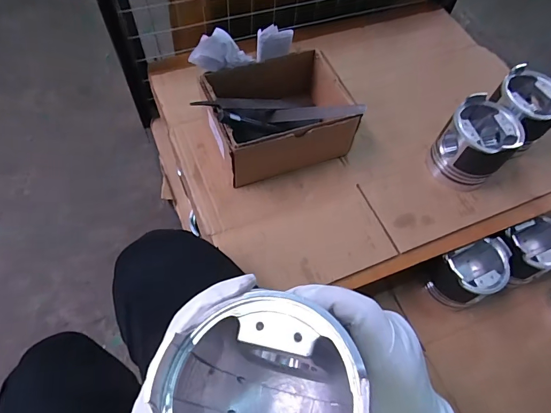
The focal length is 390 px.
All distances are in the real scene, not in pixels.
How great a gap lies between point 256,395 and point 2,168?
980 mm

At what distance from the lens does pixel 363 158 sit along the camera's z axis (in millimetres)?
618

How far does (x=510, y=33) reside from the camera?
136.3 centimetres

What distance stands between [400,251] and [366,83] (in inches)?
13.38

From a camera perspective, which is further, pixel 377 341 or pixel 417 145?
pixel 417 145

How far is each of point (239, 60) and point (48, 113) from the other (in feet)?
2.402

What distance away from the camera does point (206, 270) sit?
420 mm

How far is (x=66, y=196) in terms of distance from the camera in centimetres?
91.0

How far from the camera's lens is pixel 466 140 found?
1.739ft

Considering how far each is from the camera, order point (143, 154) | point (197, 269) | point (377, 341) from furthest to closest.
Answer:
1. point (143, 154)
2. point (197, 269)
3. point (377, 341)

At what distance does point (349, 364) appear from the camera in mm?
176

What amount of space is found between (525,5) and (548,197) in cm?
111.3

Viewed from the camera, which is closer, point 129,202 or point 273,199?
point 273,199

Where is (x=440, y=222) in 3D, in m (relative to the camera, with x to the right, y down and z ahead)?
(0.241, 0.024, 0.564)

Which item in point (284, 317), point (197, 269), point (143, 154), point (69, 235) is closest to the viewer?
point (284, 317)

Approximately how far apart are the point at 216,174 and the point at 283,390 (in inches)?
15.62

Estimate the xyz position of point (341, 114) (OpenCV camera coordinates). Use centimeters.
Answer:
(9.3, -13.1, 54.9)

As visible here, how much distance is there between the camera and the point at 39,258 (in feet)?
2.717

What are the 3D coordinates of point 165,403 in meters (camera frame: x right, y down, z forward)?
(-0.052, 0.093, 0.182)

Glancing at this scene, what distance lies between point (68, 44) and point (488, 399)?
4.359 feet

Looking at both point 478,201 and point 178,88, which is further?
point 178,88

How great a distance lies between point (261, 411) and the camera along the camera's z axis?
226 millimetres

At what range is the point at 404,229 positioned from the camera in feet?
1.831
